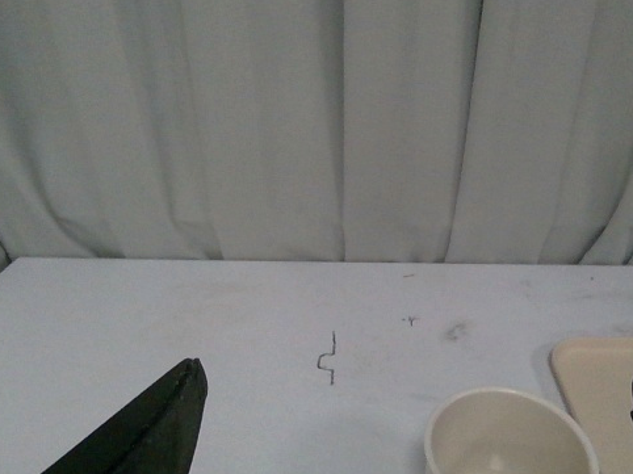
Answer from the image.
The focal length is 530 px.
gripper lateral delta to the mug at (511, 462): right 9.7 centimetres
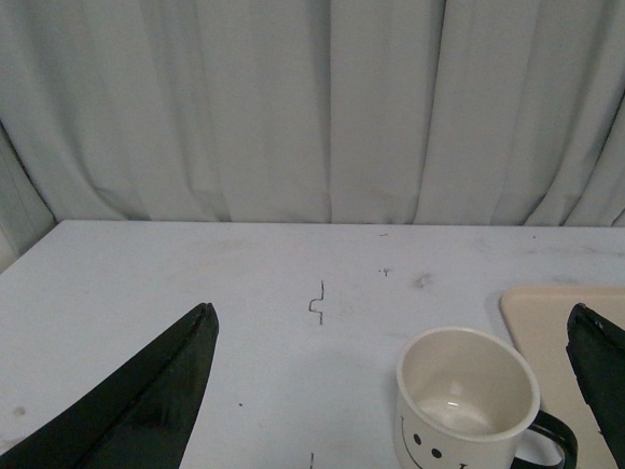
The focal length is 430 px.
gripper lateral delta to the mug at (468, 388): right 9.7 centimetres
